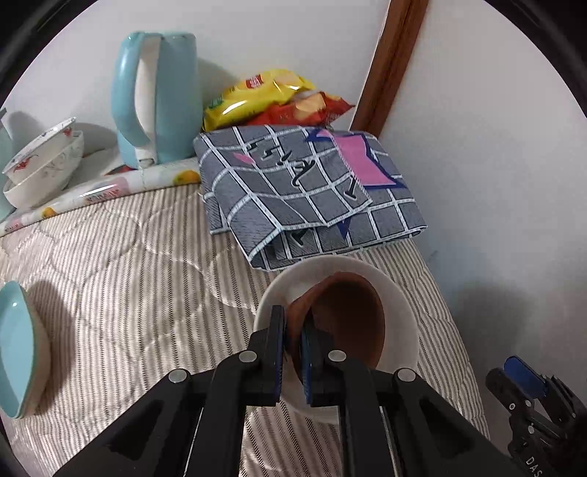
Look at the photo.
Of the surface at column 123, row 326 and the surface at column 462, row 348, the more remote from the camera is the surface at column 462, row 348.
The camera is separated from the surface at column 458, row 156 by 11 inches.
In this photo, of the surface at column 228, row 205 and the surface at column 242, row 124, the more distant one is the surface at column 242, row 124.
The z-distance from the camera to the surface at column 194, row 171 is 10 inches.
The camera is separated from the surface at column 149, row 175 by 9 inches.
